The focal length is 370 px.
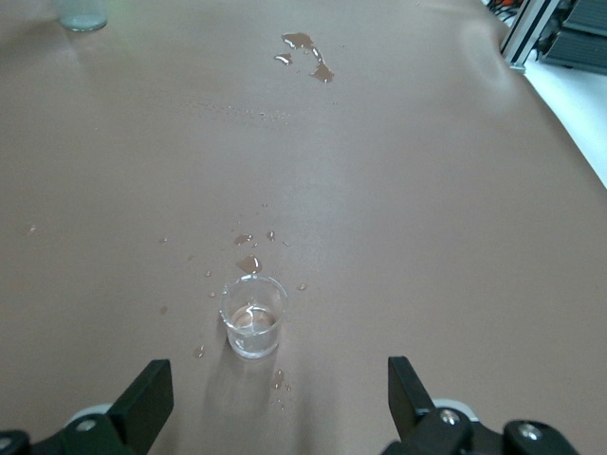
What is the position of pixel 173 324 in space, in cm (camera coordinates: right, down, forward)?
(-11.6, 8.4, 32.0)

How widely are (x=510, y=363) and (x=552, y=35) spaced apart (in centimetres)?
70.0

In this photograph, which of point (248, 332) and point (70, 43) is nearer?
point (248, 332)

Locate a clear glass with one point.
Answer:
(253, 318)

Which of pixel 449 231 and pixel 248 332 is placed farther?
pixel 449 231

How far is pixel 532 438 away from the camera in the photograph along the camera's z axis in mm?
92

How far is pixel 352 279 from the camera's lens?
14.47 inches

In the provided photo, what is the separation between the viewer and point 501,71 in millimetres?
675

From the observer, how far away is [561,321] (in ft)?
1.190

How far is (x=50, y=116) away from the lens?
18.48 inches

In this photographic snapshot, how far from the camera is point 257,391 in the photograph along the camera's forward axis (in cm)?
29.5

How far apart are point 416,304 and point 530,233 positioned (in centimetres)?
18.6

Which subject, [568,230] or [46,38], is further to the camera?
[46,38]

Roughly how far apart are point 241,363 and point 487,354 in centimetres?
22.2

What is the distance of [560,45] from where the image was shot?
0.716 m

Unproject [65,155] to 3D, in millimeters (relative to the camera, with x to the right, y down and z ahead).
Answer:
(-283, -86, 430)

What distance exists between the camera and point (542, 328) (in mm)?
356

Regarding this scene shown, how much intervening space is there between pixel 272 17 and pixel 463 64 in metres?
0.378
